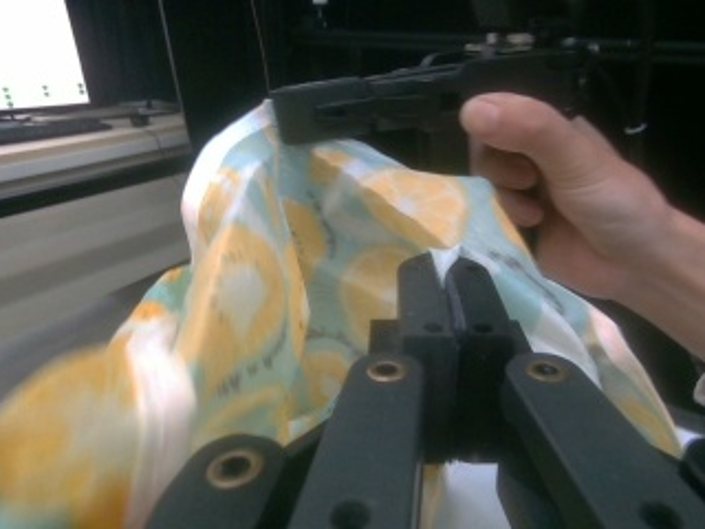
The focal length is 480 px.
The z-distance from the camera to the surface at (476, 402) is 8.0 cm.
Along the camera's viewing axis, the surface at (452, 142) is 21.1 cm out.
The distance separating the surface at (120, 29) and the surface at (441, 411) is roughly 200.6 cm.
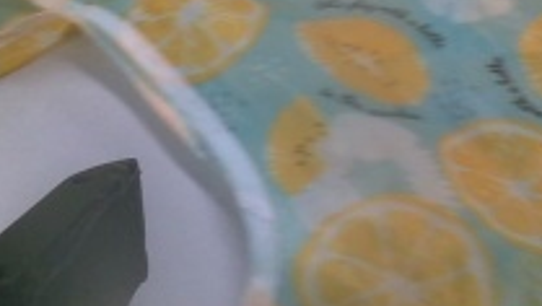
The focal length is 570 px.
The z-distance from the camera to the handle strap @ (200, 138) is 16.9 cm.
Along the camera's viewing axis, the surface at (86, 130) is 19.5 cm out.
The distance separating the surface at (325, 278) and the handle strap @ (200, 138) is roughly 5.6 cm.
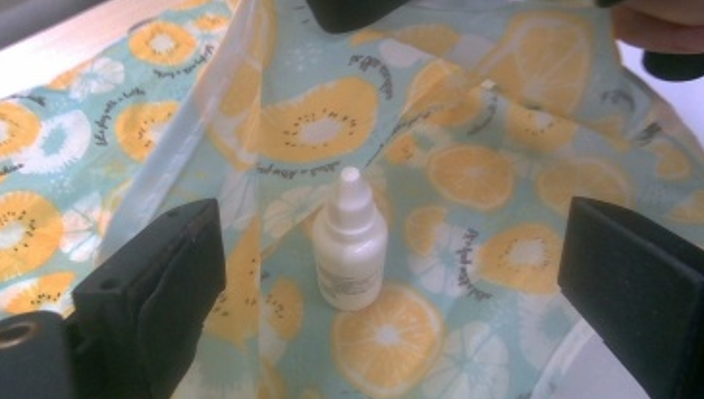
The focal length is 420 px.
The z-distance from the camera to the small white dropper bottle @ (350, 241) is 15.8 cm.
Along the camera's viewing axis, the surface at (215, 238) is 9.2 cm out.
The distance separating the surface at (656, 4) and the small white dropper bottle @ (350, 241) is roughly 14.2 cm.
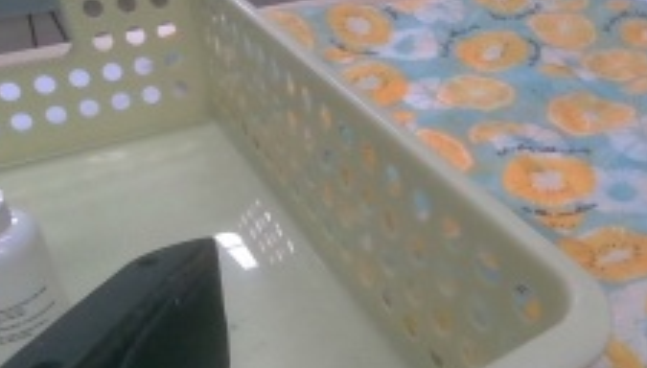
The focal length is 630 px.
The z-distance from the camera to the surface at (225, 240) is 27.3 cm.
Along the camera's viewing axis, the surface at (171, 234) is 28.0 cm out.
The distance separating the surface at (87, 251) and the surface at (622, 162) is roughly 25.1 cm.
